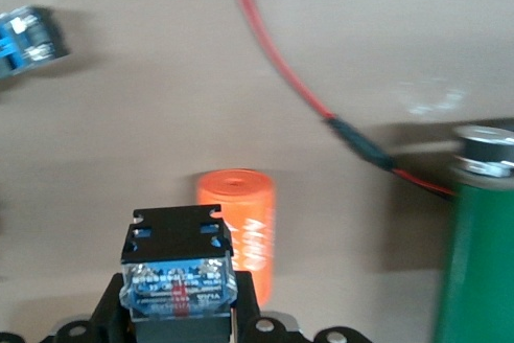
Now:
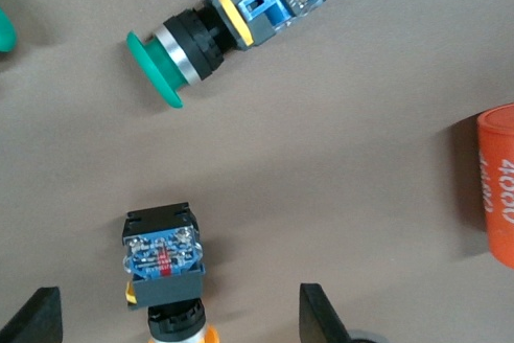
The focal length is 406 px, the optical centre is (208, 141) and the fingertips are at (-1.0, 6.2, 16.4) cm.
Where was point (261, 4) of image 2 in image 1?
[3, 50]
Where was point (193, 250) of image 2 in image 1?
out of view
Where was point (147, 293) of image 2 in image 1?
out of view
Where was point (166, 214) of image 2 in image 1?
out of view
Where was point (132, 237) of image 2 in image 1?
out of view
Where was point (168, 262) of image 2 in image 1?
out of view
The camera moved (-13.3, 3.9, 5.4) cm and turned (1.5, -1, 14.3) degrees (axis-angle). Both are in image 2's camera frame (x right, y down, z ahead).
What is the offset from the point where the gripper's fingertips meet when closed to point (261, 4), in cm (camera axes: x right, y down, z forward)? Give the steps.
In image 1: (3, 50)
Lens distortion: small
Without the rotation = (3, 50) rotated by (-1.5, 1, -14.3) degrees = (-2, 114)
Disparity in x = -2 - 261 = -263 px
Pixels from centre = -2 - 208 = -210 px
Depth = (focal length * move right - pixels from centre * move ahead) / disparity = (406 * (-13.3) - (-210) * 5.4) / (-263) = (-5399.8 - (-1134)) / (-263) = -4265.8 / (-263) = 16.2 cm
Right of the camera = (x - centre x) * depth / focal length = (261 - 208) * 16.2 / 406 = 2.1 cm
Down from the camera = (y - centre y) * depth / focal length = (4 - 141) * 16.2 / 406 = -5.5 cm
From the fingertips = (right, down, depth) - fingertips = (2.1, -5.5, 16.2) - (-1.0, 6.2, 16.4) = (3.1, -11.7, -0.2) cm
Would closing now pinch that exact spot? no
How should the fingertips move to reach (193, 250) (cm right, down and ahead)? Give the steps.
In image 1: out of view, so can't triangulate
Estimated depth: about 18.9 cm
Right of the camera = (x - centre x) * depth / focal length = (193 - 208) * 18.9 / 406 = -0.7 cm
Down from the camera = (y - centre y) * depth / focal length = (250 - 141) * 18.9 / 406 = 5.1 cm
From the fingertips = (right, down, depth) - fingertips = (-0.7, 5.1, 18.9) - (-1.0, 6.2, 16.4) = (0.3, -1.1, 2.5) cm
Would closing now pinch that exact spot? no
